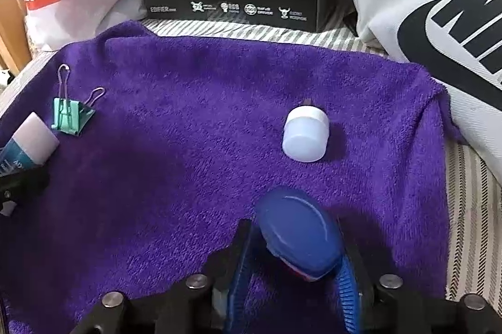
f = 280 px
The blue oval cap seen at (300, 239) lies at a distance from the small white bottle seen at (305, 134) of about 6 cm.
The span of the small white bottle seen at (305, 134) from edge to edge is 2 cm.
Weighing the blue oval cap seen at (300, 239) against the small white bottle seen at (305, 134) for camera distance, the nearer is the blue oval cap.
